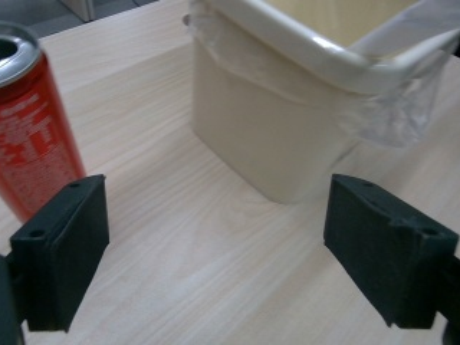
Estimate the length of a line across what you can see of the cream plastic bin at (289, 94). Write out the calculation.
Physical size ≈ 18.7 cm
Edge pixels: (194, 101), (431, 101)
Apparent size = 431 - 194 = 237 px
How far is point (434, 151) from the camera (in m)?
0.34
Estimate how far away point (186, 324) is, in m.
0.21
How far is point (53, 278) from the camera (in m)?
0.07
